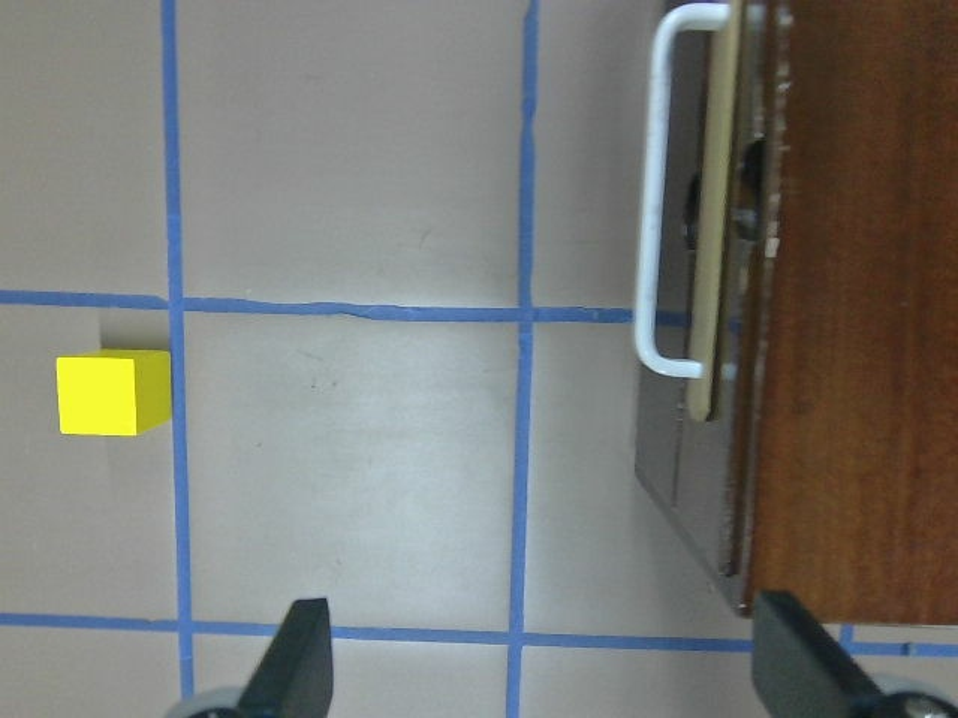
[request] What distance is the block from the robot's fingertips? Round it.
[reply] 0.36 metres
